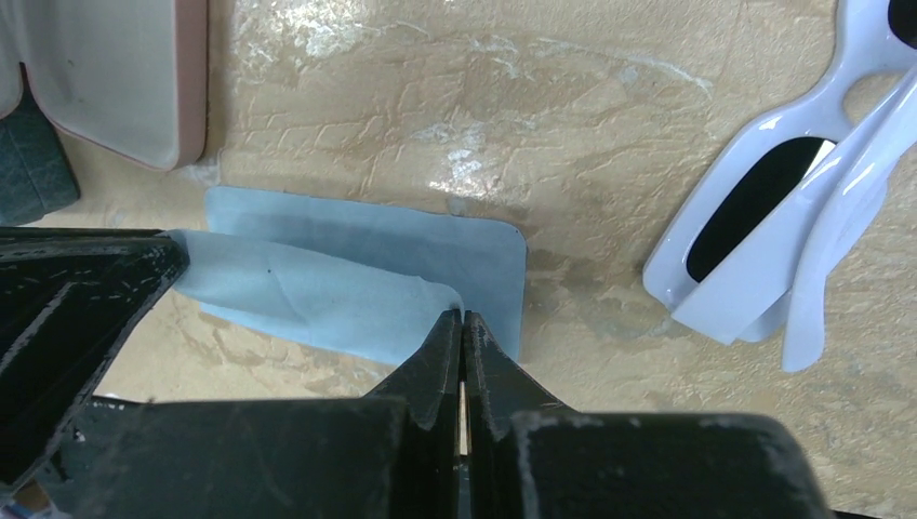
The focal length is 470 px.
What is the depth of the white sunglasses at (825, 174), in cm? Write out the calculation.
True size ≈ 4.3 cm
Edges: (736, 134), (883, 200)
Apparent size = √((883 - 736)² + (200 - 134)²) = 161 px
Depth = focal length · true size / apparent size = 470 · 4.3 / 161 = 12.6 cm
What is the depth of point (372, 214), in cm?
17.6
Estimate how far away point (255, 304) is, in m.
0.17
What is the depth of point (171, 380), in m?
0.27
